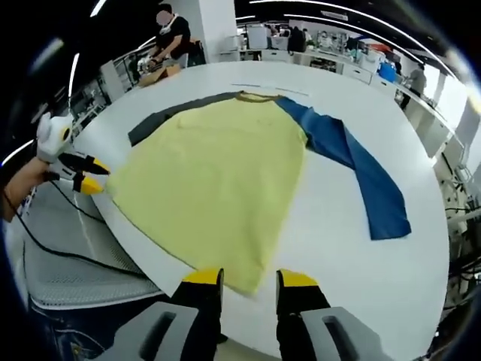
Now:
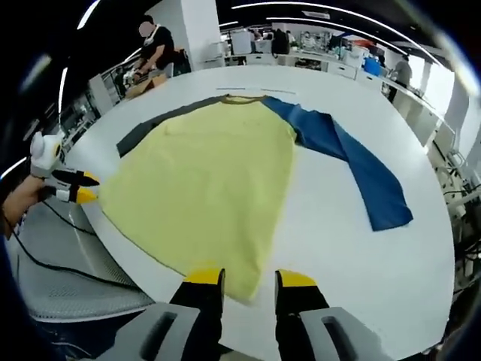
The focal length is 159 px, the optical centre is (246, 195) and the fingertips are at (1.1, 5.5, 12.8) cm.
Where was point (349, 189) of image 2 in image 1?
[354, 196]
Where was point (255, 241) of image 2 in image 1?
[262, 240]
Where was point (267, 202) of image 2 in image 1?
[275, 203]
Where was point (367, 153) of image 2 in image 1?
[374, 163]
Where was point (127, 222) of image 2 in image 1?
[137, 212]
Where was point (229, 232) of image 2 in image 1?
[237, 230]
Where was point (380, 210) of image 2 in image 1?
[381, 219]
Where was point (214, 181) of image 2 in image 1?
[225, 178]
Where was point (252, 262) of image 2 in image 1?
[258, 260]
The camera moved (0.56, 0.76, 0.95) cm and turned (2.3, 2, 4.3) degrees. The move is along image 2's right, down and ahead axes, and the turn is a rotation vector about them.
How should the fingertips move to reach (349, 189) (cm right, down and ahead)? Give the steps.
In image 1: (354, 196)
Lens distortion: too large to triangulate
Depth by eye ≈ 18.4 cm
Right of the camera ≈ 14.0 cm
Down from the camera ≈ -0.9 cm
From the fingertips = (right, down, depth) − fingertips = (14.0, -0.9, 18.4) − (1.1, 5.5, 12.8) = (12.9, -6.4, 5.6) cm
Is that point where the fingertips would close? no
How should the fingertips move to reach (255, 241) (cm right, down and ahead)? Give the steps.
In image 1: (262, 240)
Lens distortion: small
Corrected for the turn = (262, 240) rotated by (-2.3, -2, -4.3) degrees = (260, 246)
Parallax in x = 260 − 255 = 5 px, too small to triangulate
Depth by eye ≈ 15.6 cm
Right of the camera = (x − centre x) × depth / focal length = (255 − 246) × 15.6 / 159 = 0.9 cm
Down from the camera = (y − centre y) × depth / focal length = (241 − 195) × 15.6 / 159 = 4.5 cm
From the fingertips = (right, down, depth) − fingertips = (0.9, 4.5, 15.6) − (1.1, 5.5, 12.8) = (-0.2, -1.0, 2.8) cm
Is that point where the fingertips would close? no
